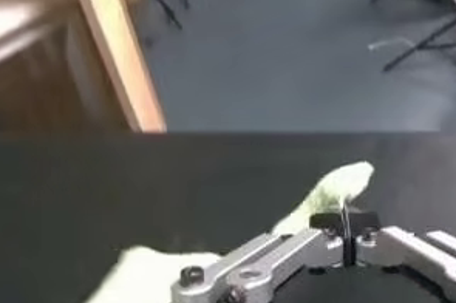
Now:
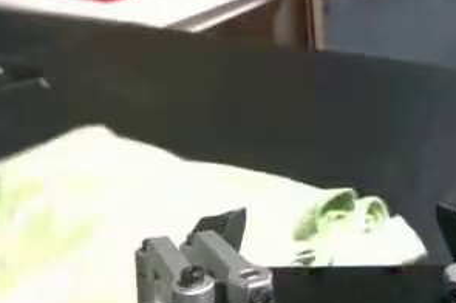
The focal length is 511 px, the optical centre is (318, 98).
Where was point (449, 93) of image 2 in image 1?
[165, 195]
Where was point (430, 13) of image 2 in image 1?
out of view
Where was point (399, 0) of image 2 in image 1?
out of view
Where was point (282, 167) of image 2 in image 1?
out of view
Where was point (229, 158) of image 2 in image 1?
out of view
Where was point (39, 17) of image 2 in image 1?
out of view
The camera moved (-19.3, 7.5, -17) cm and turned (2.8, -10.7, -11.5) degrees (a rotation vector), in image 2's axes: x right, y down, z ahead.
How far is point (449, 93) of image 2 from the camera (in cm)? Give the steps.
Match in image 1: (165, 195)
Lens distortion: small
With the camera's turn undone = (165, 195) rotated by (-2.8, 10.7, 11.5) degrees = (245, 194)
Shift in x = 245 - 449 = -204 px
Pixels from centre = 245 - 318 = -73 px
Depth = (focal length · move right - pixels from centre · move ahead) / shift = (511 · (-19.3) - (-73) · (-17)) / (-204) = (-9862.3 - 1241) / (-204) = -11103.3 / (-204) = 54.4 cm
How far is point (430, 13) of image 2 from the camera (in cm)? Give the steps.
Match in image 1: out of view, so can't triangulate
Depth ≈ 382.7 cm
